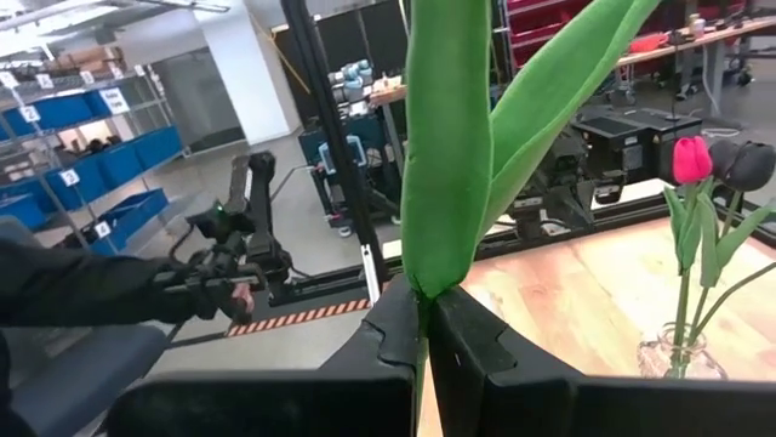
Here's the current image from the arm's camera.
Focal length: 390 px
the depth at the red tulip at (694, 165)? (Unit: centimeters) 39.5 cm.
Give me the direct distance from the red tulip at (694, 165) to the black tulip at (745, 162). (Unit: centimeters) 4.3 cm.
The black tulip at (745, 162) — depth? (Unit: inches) 14.0 in.
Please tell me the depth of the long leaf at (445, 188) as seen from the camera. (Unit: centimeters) 9.0 cm.
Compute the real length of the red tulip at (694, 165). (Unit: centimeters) 4.6 cm.
